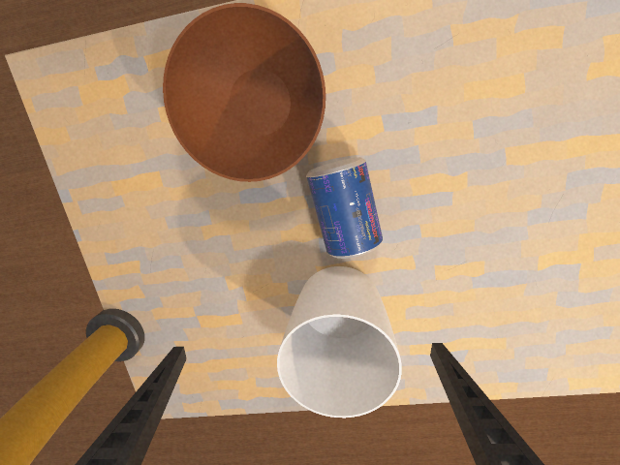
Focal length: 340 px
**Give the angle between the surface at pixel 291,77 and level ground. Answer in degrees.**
about 45 deg

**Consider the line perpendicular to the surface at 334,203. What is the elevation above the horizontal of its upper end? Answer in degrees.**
about 76 deg

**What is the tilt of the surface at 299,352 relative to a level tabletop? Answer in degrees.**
about 87 deg

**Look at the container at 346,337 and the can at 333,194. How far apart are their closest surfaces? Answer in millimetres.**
about 32 millimetres

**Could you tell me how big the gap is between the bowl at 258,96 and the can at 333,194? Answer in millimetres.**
about 22 millimetres

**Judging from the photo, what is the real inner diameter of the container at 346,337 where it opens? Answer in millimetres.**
about 132 millimetres

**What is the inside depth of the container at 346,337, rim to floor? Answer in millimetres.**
about 139 millimetres

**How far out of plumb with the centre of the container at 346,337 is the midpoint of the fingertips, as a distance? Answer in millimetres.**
about 173 millimetres

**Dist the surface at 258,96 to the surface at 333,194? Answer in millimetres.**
about 164 millimetres

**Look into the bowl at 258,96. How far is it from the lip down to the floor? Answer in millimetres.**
about 76 millimetres

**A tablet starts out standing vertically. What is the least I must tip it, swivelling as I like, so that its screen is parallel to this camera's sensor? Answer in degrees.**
about 71 deg

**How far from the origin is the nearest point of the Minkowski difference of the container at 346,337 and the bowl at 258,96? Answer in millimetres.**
about 148 millimetres

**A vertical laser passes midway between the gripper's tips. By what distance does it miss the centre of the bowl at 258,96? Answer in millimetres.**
about 145 millimetres

